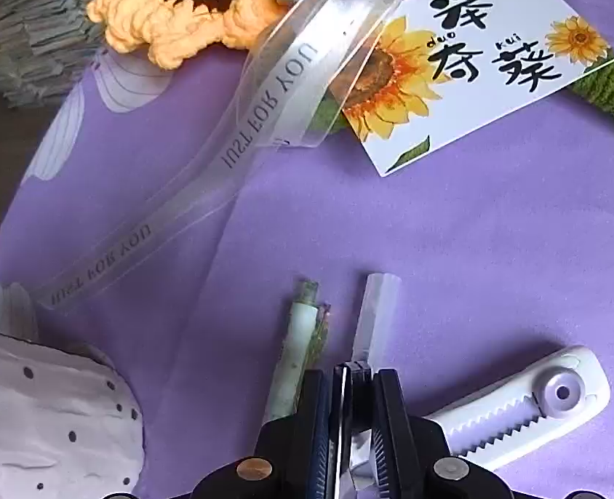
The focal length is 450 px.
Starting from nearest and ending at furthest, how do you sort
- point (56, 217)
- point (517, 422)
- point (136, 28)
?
point (517, 422), point (136, 28), point (56, 217)

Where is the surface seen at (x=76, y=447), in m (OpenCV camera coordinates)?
(-0.079, 0.065, 0.127)

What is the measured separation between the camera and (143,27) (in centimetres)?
20.7

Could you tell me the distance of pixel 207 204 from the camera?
19.7 cm

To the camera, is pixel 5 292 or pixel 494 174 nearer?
pixel 494 174

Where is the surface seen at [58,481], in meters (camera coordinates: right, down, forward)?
(-0.082, 0.072, 0.114)

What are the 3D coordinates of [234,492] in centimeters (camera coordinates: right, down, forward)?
(-1.4, 4.3, 7.1)

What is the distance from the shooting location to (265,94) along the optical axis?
159mm

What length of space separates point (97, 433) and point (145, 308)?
0.062 metres

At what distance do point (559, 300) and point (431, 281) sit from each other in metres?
0.046

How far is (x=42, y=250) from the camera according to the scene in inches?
8.97

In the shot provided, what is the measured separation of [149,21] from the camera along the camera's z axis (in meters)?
0.206

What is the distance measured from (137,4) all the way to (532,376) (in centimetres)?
26.1

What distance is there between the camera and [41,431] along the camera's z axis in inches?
4.56

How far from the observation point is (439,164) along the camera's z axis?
0.170m

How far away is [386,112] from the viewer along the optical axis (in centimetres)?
15.6

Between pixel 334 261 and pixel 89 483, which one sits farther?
pixel 334 261

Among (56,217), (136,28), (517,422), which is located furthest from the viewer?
(56,217)

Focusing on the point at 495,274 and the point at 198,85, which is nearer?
the point at 495,274

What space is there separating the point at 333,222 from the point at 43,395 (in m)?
0.124

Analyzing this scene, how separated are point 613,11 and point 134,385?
299 mm

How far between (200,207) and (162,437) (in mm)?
100

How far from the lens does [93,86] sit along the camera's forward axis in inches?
10.83
